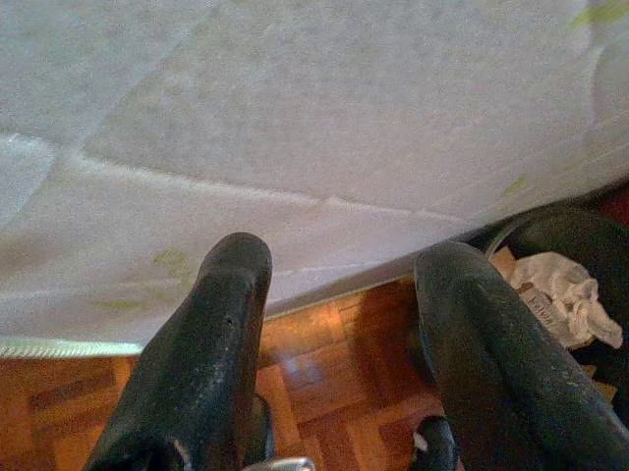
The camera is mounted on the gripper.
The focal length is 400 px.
The scene depth at pixel column 301, row 154 is 14.8 centimeters.
Looking through the camera, the parquet floor at pixel column 314, row 353 is about 68.0 centimeters away.
distance from the parquet floor at pixel column 314, row 353 to pixel column 341, row 202 is roughly 51.8 centimeters
Pixel column 319, row 35 sits 9.7 centimeters from the camera.
